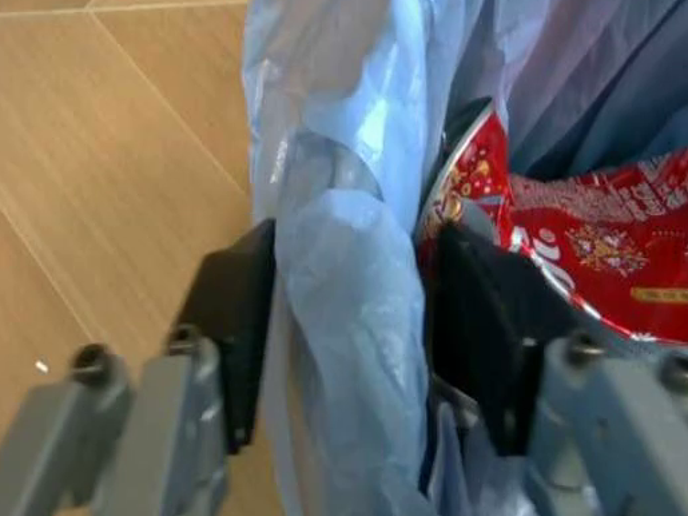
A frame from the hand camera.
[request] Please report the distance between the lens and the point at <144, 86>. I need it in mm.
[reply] 385 millimeters
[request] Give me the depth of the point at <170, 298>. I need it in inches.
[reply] 14 inches
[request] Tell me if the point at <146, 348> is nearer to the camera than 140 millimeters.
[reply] No
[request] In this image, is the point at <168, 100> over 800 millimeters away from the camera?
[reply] No
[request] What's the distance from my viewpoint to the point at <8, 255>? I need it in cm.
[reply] 35 centimeters
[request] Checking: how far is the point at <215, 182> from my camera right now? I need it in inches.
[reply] 14 inches
